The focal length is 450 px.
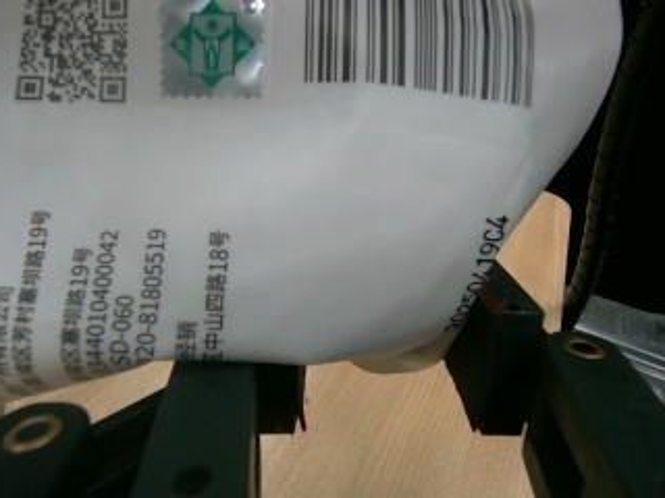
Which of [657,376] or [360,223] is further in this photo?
[657,376]

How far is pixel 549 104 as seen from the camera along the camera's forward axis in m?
0.06

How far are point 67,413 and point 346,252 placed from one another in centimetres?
4.2

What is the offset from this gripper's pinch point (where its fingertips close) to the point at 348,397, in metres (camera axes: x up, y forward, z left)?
(-0.060, 0.090, 0.002)

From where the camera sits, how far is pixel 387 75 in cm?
6.1

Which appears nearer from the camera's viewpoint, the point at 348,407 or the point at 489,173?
the point at 489,173

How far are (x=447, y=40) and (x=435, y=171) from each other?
1.8 centimetres

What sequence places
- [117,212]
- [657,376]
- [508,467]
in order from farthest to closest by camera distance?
[657,376], [508,467], [117,212]

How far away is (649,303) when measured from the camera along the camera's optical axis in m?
1.10

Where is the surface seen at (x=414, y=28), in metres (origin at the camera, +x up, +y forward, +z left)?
(0.030, 0.061, -0.011)

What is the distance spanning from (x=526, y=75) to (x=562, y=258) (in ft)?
0.92

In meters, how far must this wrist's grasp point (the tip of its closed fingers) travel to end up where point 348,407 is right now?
0.11

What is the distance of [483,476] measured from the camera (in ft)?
0.59

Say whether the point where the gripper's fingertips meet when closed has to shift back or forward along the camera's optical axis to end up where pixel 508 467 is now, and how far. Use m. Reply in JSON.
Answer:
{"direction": "forward", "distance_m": 0.070}

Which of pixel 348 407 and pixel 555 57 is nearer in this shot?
pixel 555 57

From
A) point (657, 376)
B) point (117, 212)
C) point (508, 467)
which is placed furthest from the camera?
point (657, 376)

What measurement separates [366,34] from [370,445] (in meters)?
0.17

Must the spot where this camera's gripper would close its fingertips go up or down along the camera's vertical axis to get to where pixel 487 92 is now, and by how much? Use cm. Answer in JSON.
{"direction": "up", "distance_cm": 2.9}

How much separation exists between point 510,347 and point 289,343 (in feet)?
0.12

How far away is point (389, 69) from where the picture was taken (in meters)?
0.06

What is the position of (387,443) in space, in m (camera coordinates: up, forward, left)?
(-0.081, 0.187, -0.023)

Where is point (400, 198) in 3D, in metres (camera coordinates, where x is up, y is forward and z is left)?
(0.007, 0.062, -0.009)

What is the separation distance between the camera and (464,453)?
0.613ft

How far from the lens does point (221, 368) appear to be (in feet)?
0.20

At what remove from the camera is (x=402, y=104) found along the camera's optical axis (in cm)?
6.1

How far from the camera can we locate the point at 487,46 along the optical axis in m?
0.06
